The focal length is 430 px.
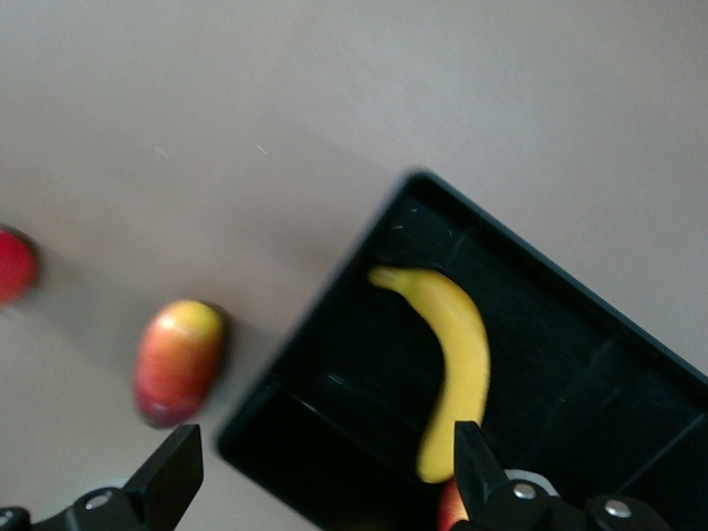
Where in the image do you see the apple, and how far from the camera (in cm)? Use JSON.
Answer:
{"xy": [449, 511], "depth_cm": 34.6}

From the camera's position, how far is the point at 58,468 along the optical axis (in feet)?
1.48

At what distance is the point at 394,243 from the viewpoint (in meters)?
0.35

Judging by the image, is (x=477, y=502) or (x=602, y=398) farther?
(x=602, y=398)

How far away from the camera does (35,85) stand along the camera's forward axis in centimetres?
36.4

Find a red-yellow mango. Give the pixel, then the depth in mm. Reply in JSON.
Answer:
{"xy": [176, 361], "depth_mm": 347}

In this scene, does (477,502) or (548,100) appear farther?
(548,100)

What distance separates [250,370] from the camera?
396mm

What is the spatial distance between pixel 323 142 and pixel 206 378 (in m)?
0.22

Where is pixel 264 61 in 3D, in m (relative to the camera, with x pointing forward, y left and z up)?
(0.335, 0.073, 0.164)

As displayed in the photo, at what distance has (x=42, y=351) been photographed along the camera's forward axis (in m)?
0.42

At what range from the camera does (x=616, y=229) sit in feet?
1.08

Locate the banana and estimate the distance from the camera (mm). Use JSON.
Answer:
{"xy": [458, 354], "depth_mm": 327}

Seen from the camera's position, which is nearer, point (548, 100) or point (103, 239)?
point (548, 100)

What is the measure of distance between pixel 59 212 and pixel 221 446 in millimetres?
263

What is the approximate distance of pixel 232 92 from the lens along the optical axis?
34.3 centimetres

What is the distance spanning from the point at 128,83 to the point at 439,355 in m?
0.35

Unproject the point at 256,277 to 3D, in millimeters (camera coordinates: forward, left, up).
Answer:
(375, 89, -6)

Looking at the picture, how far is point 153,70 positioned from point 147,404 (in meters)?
0.28

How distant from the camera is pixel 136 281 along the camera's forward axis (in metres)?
0.39
